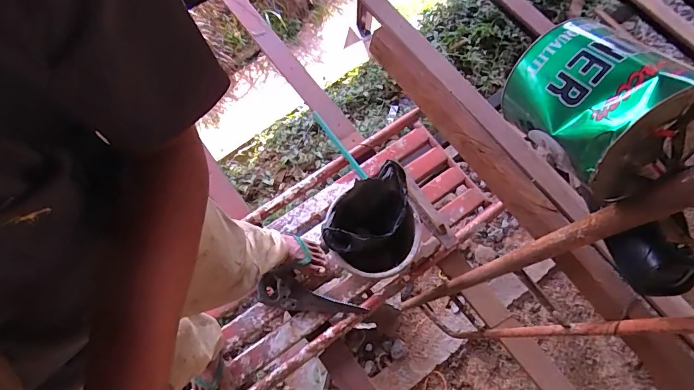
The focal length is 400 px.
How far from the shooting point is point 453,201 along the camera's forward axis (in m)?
1.479

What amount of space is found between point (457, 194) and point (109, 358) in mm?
1379

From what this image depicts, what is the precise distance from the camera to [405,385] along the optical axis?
7.219 ft

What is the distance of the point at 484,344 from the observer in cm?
230.5

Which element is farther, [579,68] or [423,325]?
[423,325]

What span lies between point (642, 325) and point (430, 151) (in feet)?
3.167

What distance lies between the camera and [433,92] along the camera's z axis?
3.032ft

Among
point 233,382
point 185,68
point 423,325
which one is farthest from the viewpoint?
point 423,325

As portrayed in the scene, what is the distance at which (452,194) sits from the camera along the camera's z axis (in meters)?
1.504

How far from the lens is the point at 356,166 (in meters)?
1.487

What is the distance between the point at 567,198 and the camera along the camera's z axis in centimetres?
159.7

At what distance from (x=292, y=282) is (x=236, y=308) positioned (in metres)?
0.200

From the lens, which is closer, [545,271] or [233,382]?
[233,382]

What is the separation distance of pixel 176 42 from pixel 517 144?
1602mm

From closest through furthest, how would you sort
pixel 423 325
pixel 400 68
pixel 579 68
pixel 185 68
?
1. pixel 185 68
2. pixel 579 68
3. pixel 400 68
4. pixel 423 325

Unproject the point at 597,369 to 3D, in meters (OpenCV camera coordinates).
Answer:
(1.459, 1.014, 2.298)

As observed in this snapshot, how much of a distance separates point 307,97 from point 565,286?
6.547 ft

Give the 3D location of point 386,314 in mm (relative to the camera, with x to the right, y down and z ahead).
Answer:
(217, 649, 2150)

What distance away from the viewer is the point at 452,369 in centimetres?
225.0

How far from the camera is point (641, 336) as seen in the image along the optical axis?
2.307ft

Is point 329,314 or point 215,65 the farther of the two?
point 329,314

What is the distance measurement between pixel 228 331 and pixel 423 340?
1.355 meters

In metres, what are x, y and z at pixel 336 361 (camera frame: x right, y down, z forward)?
(-0.034, 0.542, 1.282)
